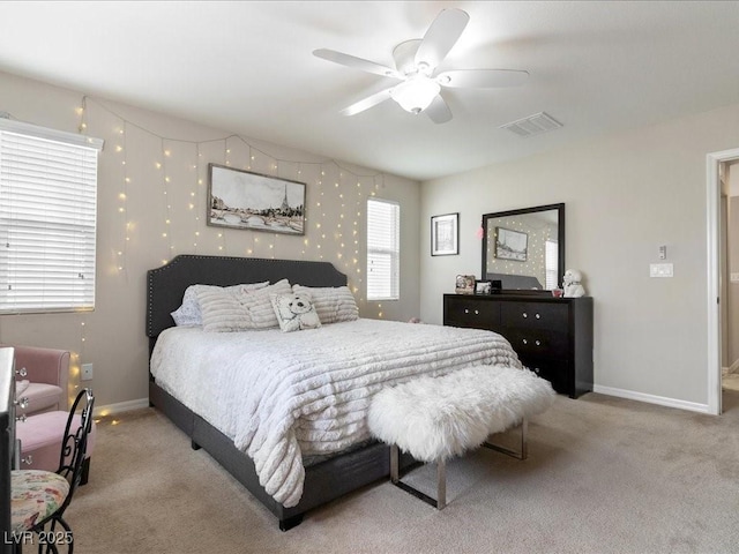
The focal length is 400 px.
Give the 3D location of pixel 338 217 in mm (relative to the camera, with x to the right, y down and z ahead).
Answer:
(-353, -686, 4562)

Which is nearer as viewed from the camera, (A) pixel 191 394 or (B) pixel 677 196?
(A) pixel 191 394

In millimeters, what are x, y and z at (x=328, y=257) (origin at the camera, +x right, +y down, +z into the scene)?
(-462, -215, 4461)

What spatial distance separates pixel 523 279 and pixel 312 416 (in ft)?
10.9

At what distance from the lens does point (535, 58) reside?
8.11 feet

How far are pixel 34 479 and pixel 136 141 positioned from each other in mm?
2798

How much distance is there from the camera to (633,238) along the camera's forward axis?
11.8 feet

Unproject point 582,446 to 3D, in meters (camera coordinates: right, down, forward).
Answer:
(1.35, 1.07, 2.50)

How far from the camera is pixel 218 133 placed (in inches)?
144

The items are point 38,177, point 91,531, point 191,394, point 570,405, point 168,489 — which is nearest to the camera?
point 91,531

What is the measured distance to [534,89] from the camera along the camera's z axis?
2873 mm

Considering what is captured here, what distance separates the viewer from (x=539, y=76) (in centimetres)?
269

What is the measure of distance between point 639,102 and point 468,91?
1.37 m

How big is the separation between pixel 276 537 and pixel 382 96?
2.42 meters

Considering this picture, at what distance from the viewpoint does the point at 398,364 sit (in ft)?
6.82

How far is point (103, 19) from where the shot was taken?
214cm

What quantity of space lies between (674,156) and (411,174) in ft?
9.00

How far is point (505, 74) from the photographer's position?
2.18 metres

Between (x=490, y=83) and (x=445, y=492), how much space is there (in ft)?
7.23

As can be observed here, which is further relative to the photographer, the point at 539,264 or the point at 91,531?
the point at 539,264

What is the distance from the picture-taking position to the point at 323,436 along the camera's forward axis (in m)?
1.71

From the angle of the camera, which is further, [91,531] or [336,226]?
[336,226]

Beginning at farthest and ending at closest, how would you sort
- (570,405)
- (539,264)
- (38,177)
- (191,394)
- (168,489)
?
1. (539,264)
2. (570,405)
3. (38,177)
4. (191,394)
5. (168,489)
